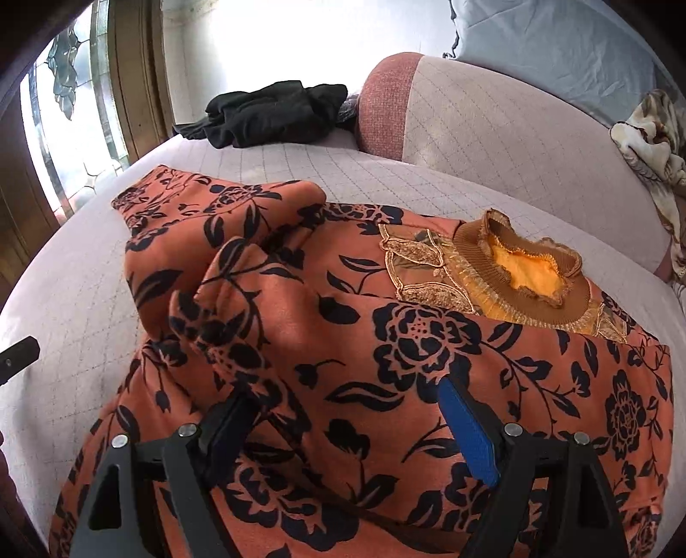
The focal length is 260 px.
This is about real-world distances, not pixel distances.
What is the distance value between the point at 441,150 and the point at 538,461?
427 millimetres

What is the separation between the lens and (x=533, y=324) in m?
0.162

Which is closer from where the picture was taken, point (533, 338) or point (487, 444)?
point (487, 444)

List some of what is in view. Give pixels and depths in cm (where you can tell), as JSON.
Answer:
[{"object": "patterned fabric", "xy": [656, 137]}, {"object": "pink-ended bolster", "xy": [471, 125], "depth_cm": 30.7}]

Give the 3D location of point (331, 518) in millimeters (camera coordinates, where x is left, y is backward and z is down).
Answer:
(6, -79, 86)

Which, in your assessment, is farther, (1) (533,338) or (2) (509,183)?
(2) (509,183)

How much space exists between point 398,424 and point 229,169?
371 mm

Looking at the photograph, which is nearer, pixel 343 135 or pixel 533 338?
pixel 533 338

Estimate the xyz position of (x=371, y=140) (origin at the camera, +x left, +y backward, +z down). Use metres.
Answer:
(-0.041, -0.391, -0.277)

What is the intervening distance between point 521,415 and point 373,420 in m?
0.084

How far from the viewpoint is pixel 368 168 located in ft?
1.078

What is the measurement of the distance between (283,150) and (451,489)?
433mm

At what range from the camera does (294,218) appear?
0.192 meters

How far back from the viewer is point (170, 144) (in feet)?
1.374

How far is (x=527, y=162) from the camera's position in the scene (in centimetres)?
30.1

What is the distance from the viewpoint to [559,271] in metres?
0.193

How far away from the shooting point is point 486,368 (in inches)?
5.09

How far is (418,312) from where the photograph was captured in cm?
15.4
